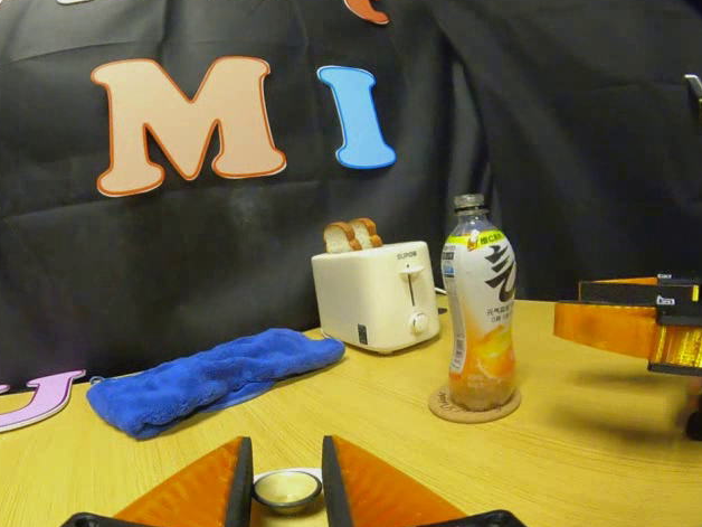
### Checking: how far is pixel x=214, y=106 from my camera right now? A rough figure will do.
75 cm

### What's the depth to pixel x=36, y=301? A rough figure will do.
52 cm

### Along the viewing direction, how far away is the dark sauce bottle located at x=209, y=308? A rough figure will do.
can't see any dark sauce bottle

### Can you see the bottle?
yes

